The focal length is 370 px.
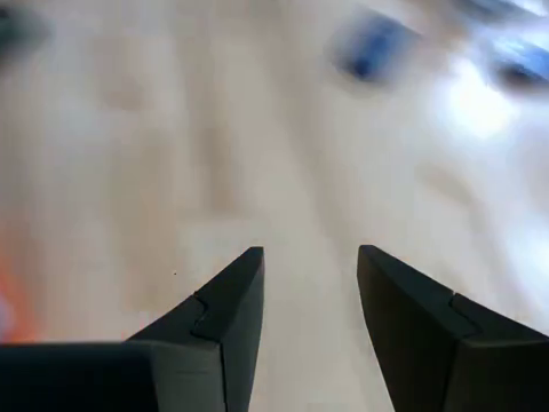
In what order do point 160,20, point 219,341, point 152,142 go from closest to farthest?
point 219,341 < point 152,142 < point 160,20

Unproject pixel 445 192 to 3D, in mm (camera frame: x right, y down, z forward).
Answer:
(131, -10, 282)

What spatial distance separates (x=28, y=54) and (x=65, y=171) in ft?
0.325

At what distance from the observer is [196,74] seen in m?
0.285

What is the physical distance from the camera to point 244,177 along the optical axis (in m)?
0.262

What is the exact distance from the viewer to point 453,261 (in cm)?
26.4

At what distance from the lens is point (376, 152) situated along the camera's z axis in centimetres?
28.5

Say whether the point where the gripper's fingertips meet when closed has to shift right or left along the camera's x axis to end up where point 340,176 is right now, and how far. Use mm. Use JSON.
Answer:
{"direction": "right", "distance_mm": 35}

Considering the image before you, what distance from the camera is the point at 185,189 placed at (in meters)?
0.252

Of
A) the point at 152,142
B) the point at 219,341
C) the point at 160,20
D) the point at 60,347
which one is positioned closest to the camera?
the point at 60,347

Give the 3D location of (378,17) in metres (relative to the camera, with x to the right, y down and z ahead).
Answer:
(0.094, -0.171, 0.336)

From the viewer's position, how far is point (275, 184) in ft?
0.863

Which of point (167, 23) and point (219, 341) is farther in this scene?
point (167, 23)

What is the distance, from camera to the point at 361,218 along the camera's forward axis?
26.4 cm

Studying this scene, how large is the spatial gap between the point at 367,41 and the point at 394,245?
6.97 inches

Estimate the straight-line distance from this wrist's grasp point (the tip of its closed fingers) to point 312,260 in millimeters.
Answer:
141

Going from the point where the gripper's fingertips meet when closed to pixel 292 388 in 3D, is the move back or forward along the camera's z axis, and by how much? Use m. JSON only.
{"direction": "forward", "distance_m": 0.110}

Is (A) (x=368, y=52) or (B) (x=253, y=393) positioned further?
(A) (x=368, y=52)

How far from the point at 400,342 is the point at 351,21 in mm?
322

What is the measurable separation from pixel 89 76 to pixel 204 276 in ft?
0.552

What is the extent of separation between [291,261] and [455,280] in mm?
118

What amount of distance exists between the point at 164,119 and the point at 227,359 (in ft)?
0.761

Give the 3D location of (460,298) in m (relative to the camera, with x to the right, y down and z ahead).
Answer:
(0.036, 0.018, 0.072)

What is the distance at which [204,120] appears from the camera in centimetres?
27.3

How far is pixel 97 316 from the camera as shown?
0.713 feet

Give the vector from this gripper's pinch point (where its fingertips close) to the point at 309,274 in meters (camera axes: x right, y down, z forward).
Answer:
(0.009, 0.026, 0.136)

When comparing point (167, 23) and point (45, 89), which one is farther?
point (167, 23)
